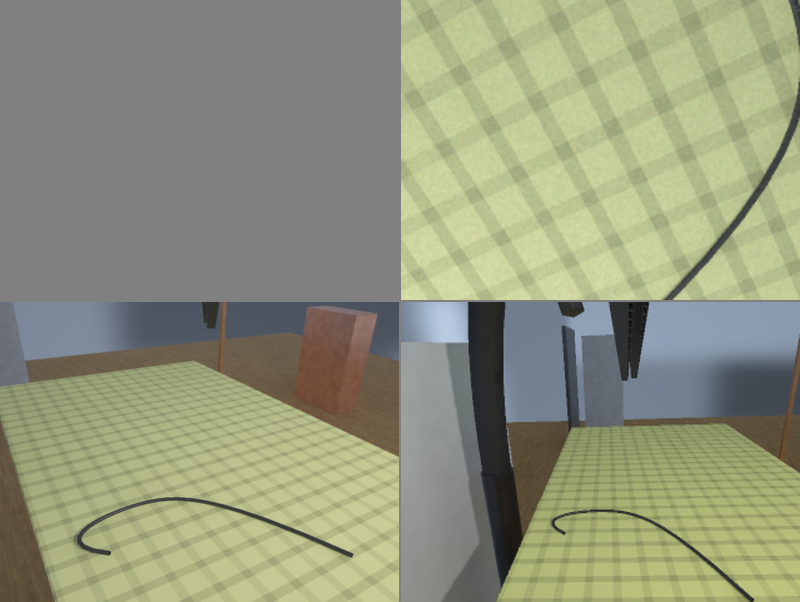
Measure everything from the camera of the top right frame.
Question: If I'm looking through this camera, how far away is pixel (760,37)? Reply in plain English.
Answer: Somewhere near 366mm.

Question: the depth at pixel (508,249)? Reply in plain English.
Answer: Somewhere near 433mm.

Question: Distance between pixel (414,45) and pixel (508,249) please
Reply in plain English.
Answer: They're about 177mm apart.

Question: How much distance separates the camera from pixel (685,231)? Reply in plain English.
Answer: 410mm from the camera.

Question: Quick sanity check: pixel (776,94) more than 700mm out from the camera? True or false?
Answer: False.

